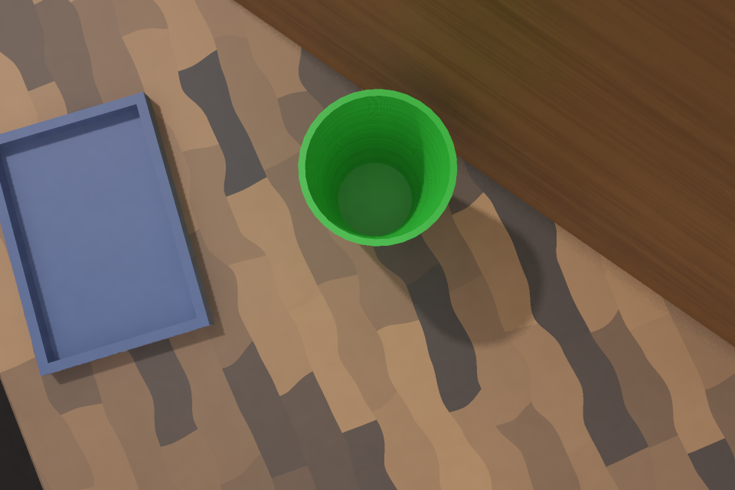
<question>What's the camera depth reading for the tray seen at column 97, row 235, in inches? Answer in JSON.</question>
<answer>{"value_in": 15.8}</answer>
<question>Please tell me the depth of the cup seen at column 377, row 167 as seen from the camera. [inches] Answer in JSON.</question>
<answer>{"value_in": 15.9}</answer>
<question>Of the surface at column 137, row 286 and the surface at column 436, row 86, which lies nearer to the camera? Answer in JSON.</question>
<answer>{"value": "surface at column 436, row 86"}</answer>
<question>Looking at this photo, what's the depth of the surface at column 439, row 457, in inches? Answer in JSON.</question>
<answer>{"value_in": 15.6}</answer>
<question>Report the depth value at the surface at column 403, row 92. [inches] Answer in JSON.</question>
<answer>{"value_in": 14.4}</answer>
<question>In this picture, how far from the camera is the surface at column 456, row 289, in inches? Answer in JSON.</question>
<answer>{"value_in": 15.9}</answer>
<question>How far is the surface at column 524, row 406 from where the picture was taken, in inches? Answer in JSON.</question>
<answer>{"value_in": 15.7}</answer>
